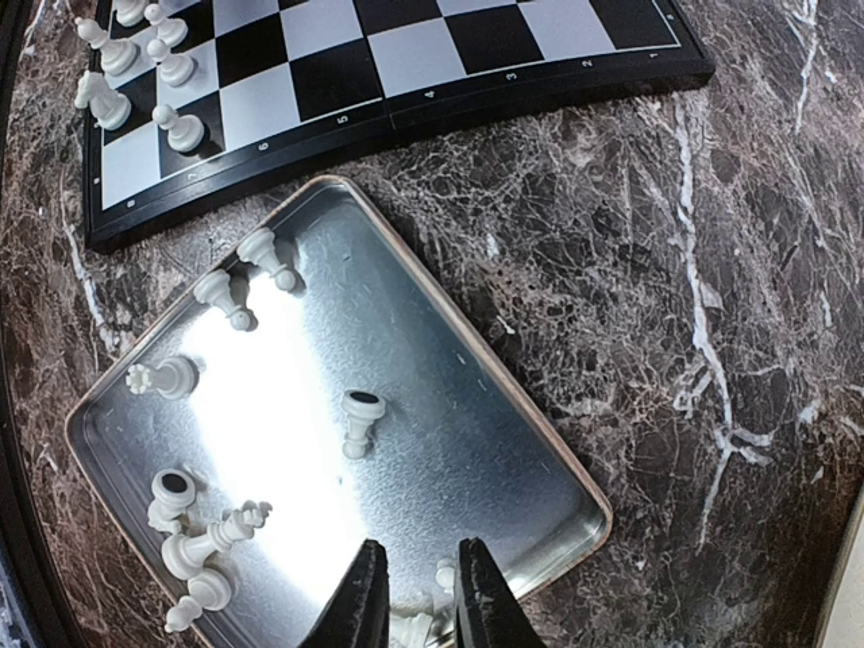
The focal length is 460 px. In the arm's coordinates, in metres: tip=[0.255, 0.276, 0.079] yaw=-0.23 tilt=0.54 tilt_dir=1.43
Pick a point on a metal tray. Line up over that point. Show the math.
Metal tray: pixel (466, 462)
Where the gripper would land: (432, 485)
Offset right in the picture: about 0.012 m
Offset up in the picture: about 0.009 m
Picture right, in the arm's axes = (cos(yaw), sin(yaw)) = (cos(-0.23), sin(-0.23)) = (0.974, -0.228)
Picture up, in the arm's axes = (-sin(yaw), cos(yaw)) = (0.228, 0.974)
Move = offset right * picture right + offset up * picture up = 0.012 * (0.974, -0.228) + 0.009 * (0.228, 0.974) = (0.014, 0.006) m
New position = tip + move = (0.255, 0.276) + (0.014, 0.006) = (0.269, 0.282) m
Length of the move = sqrt(0.014^2 + 0.006^2) = 0.015 m
Lined up to begin with (within 0.02 m)? 0.015 < 0.02, so yes
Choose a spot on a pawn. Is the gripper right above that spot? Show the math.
Pawn: pixel (184, 128)
Where the gripper would land: (432, 485)
Offset right in the picture: about -0.094 m
Offset up in the picture: about 0.134 m
Picture right, in the arm's axes = (cos(yaw), sin(yaw)) = (cos(-0.23), sin(-0.23)) = (0.974, -0.228)
Picture up, in the arm's axes = (-sin(yaw), cos(yaw)) = (0.228, 0.974)
Move = offset right * picture right + offset up * picture up = -0.094 * (0.974, -0.228) + 0.134 * (0.228, 0.974) = (-0.061, 0.152) m
New position = tip + move = (0.255, 0.276) + (-0.061, 0.152) = (0.194, 0.428) m
Length of the move = sqrt((-0.061)^2 + 0.152^2) = 0.164 m
Lined up (within 0.02 m)? 0.164 >= 0.02, so no
